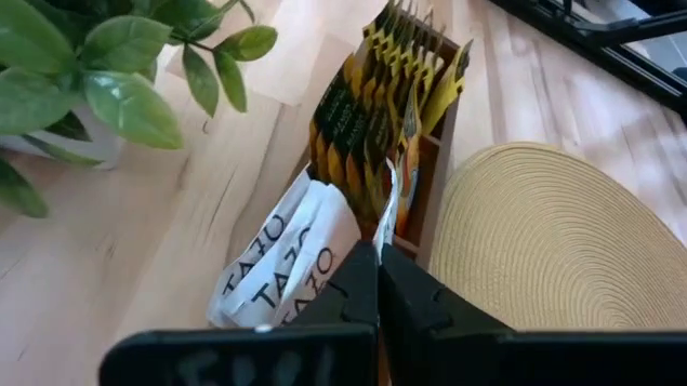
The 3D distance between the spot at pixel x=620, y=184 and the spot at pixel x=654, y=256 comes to 8.1cm.
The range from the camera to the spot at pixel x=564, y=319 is 25.5cm.
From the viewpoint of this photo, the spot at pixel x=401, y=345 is 7.4cm away.
